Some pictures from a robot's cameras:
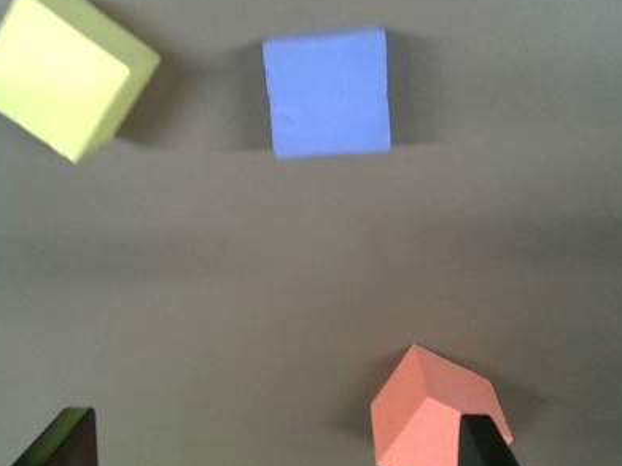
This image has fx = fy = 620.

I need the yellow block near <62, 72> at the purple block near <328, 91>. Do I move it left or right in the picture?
right
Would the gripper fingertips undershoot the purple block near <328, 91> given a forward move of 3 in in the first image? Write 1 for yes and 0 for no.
1
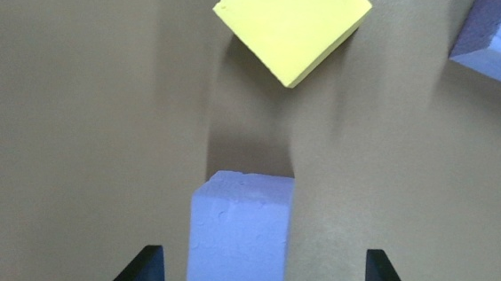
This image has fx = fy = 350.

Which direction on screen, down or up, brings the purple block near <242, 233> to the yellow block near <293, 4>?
up
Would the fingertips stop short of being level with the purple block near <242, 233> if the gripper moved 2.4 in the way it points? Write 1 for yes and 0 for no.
0
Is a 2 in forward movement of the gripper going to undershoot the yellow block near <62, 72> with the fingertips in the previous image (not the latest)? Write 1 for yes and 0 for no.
1
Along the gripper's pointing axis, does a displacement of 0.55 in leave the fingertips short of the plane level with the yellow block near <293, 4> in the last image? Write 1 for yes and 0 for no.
1
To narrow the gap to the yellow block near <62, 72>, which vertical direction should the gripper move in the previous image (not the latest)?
up
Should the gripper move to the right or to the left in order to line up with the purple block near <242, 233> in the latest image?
left
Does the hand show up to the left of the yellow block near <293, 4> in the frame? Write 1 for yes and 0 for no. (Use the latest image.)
1
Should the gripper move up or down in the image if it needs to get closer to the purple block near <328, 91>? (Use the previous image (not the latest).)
up
